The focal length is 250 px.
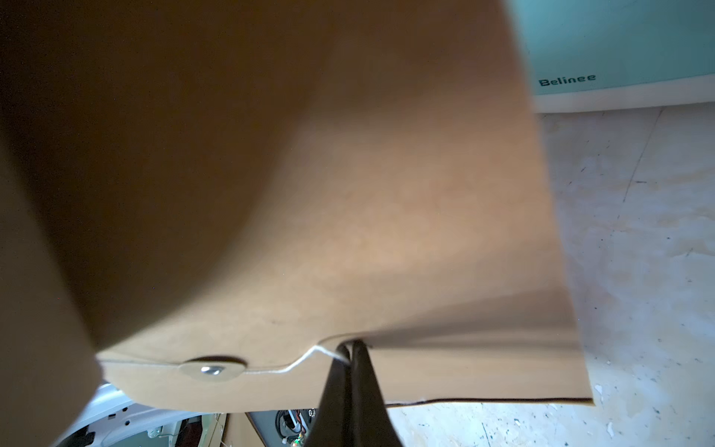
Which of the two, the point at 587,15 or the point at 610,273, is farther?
the point at 610,273

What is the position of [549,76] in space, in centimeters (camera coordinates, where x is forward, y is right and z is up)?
(24.7, 19.9, 12.7)

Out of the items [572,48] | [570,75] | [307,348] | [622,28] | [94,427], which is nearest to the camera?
[307,348]

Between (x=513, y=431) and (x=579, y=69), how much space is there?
1.120 ft

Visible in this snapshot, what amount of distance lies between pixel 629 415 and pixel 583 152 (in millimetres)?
228

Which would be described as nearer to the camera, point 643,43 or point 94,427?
point 643,43

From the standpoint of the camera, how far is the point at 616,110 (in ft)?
0.837

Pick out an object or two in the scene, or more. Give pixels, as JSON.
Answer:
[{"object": "round button", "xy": [213, 370]}, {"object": "white string", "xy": [331, 354]}]

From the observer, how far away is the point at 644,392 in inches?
8.16

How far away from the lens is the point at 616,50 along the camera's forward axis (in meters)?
0.197

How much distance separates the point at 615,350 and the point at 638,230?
0.103m

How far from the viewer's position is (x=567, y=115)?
286 mm

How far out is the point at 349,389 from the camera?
72mm

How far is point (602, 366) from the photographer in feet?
0.746

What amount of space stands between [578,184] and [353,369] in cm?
31.7

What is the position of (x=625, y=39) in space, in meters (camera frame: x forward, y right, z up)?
(0.186, 0.207, 0.122)

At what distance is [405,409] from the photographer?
362 millimetres

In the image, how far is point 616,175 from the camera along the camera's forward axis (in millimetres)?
246
